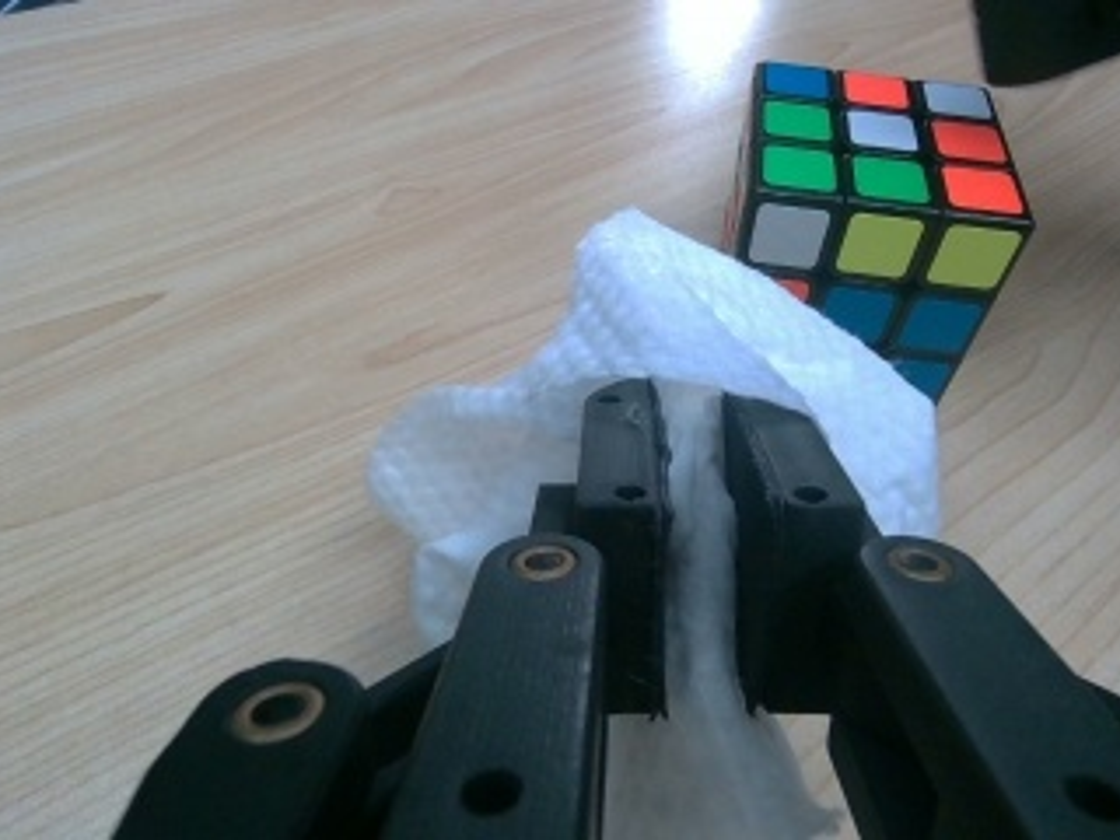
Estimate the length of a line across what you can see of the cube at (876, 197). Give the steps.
Physical size ≈ 6.2 cm
Endpoints: (746, 125), (1009, 271)
Apparent size = √((1009 − 746)² + (271 − 125)²) = 301 px
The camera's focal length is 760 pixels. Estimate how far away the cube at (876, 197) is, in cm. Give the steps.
Depth = focal length × physical size / apparent size = 760 × 6.2 / 301 = 15.7 cm
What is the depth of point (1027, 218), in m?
0.147
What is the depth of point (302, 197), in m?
0.232
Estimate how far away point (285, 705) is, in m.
0.057
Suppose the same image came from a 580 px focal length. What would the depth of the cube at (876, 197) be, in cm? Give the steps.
Depth = focal length × physical size / apparent size = 580 × 6.2 / 301 = 11.9 cm
